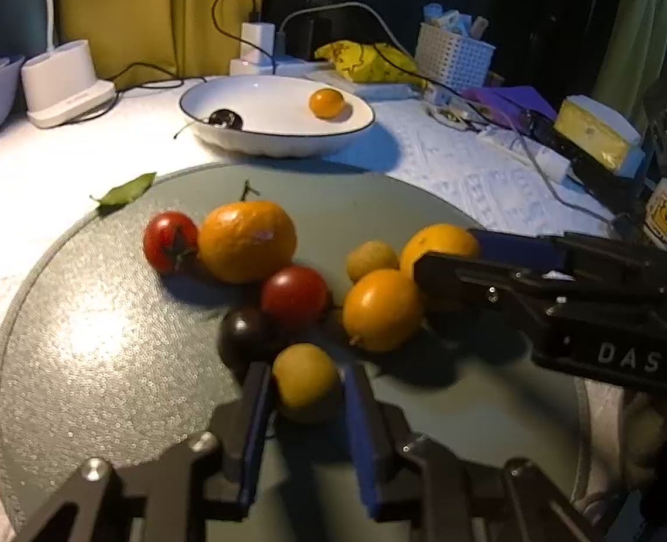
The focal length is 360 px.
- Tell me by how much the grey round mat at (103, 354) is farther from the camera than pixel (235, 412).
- Close to 0.040 metres.
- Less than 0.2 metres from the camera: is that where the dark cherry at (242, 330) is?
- yes
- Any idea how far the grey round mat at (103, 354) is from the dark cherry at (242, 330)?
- It's about 0.065 metres.
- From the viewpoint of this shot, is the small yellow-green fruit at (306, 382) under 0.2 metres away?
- yes
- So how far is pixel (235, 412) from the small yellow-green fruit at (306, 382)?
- Approximately 0.032 metres.
